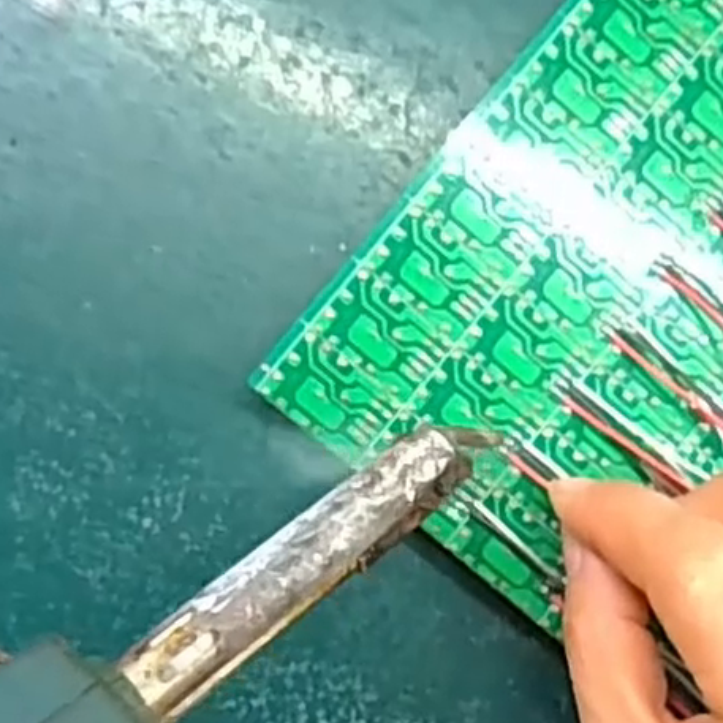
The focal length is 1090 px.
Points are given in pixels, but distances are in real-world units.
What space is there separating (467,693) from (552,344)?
8.8 centimetres

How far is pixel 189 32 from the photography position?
0.881 feet

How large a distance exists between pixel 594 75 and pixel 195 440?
0.417 ft

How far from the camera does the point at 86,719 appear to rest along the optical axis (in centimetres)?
15.4

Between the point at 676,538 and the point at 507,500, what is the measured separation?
56mm

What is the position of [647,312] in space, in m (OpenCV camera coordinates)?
(0.068, -0.011, 0.258)

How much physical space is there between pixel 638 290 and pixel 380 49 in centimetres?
8.5

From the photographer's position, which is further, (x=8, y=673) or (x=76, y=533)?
(x=76, y=533)

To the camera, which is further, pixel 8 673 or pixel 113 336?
pixel 113 336

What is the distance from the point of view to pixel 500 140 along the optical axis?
0.258 m

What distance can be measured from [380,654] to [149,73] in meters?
0.150

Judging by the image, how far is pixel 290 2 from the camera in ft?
0.890

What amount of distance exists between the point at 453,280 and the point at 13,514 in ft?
0.385

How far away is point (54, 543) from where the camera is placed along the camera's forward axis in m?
0.259

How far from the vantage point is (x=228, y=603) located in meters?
0.180

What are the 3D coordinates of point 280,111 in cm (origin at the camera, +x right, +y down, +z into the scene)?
(-1.9, -5.9, 26.9)

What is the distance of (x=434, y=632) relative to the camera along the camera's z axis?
0.860ft

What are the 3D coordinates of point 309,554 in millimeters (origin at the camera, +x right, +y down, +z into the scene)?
(-9, 34, 190)

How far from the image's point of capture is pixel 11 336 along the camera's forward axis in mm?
261

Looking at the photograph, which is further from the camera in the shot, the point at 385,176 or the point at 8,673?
the point at 385,176

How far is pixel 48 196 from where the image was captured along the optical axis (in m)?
0.264
